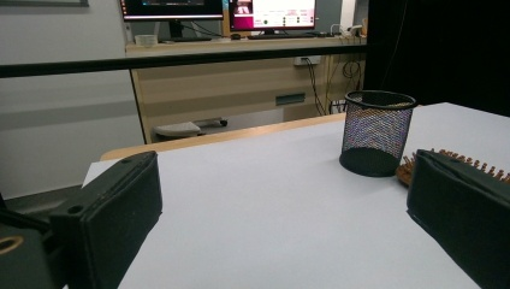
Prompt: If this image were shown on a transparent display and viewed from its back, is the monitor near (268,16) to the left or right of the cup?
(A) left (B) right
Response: (B)

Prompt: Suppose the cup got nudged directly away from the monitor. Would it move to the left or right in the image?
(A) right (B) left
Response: (A)

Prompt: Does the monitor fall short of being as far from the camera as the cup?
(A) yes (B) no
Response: (B)

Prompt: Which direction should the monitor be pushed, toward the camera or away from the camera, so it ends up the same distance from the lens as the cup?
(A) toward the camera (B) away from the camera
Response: (A)

